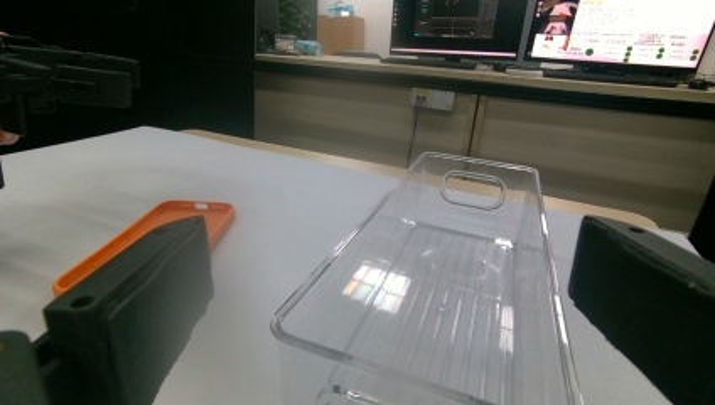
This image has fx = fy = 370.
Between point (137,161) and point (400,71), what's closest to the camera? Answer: Point (137,161).
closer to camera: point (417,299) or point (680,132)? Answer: Point (417,299).
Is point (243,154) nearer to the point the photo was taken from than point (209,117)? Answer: Yes.
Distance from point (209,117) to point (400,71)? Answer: 819 mm.
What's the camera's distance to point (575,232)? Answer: 369 mm.
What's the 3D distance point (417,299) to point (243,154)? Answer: 372 mm.
